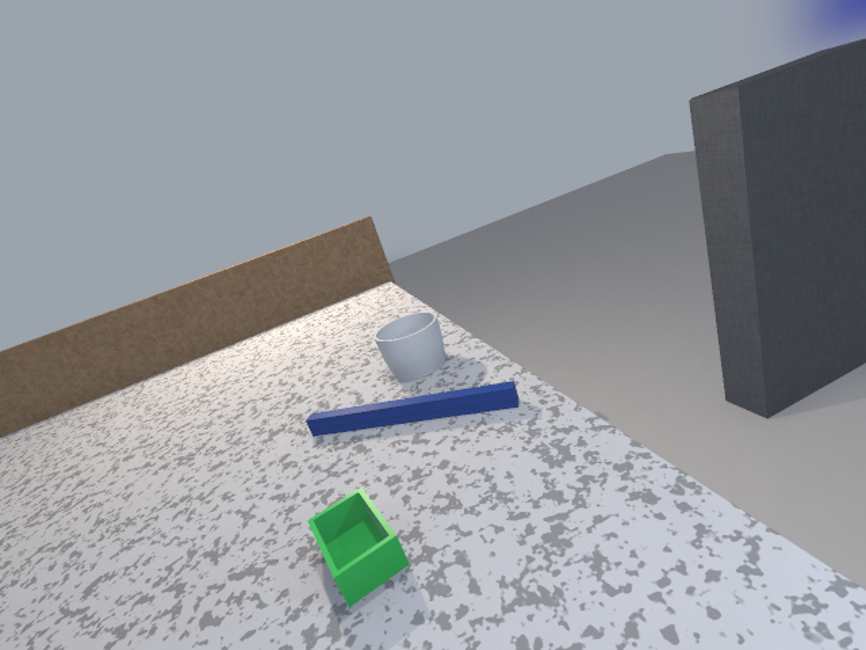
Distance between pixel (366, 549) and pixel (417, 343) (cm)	29.5
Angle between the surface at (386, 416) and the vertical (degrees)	1
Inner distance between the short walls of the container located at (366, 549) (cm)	7.0
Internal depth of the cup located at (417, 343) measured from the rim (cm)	6.3
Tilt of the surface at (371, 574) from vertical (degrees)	0
